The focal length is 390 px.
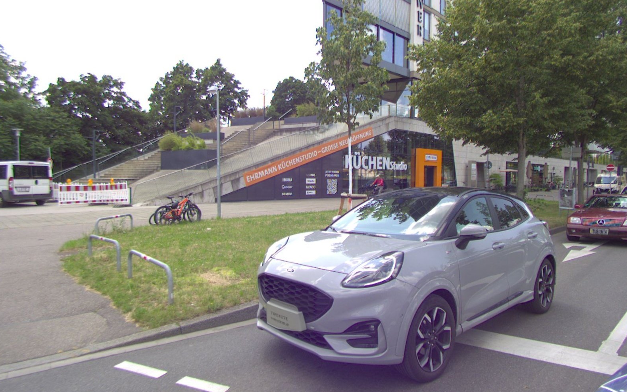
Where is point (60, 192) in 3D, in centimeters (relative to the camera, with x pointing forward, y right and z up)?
(1818, -1200, 18)

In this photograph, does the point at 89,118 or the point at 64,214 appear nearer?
the point at 64,214

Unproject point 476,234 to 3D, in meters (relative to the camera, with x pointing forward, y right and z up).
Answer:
(3.60, 1.46, -0.33)

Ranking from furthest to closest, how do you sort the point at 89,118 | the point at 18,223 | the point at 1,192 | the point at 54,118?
the point at 89,118 > the point at 54,118 > the point at 1,192 > the point at 18,223

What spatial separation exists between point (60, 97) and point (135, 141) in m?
9.33

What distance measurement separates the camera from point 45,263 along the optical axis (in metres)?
7.04

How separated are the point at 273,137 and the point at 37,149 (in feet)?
76.9

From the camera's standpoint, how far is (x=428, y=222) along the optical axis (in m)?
4.29

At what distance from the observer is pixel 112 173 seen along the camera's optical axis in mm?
26442

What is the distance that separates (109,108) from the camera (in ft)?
149

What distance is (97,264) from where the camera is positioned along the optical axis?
265 inches

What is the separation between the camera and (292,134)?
3058 centimetres

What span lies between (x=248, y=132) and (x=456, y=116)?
20.1 meters

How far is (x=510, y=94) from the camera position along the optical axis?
14332 millimetres

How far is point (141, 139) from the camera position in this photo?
46.9 m

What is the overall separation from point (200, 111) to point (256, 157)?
2606 cm

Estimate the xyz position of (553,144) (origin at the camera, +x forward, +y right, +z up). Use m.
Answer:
(24.79, 14.74, 3.03)

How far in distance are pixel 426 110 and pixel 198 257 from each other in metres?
12.2

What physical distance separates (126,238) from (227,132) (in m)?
27.5

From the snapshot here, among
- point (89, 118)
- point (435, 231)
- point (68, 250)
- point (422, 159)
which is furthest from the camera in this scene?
point (89, 118)

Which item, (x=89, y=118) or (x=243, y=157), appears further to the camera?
(x=89, y=118)

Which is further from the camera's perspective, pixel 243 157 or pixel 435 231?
pixel 243 157

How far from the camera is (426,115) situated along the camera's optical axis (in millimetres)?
16539
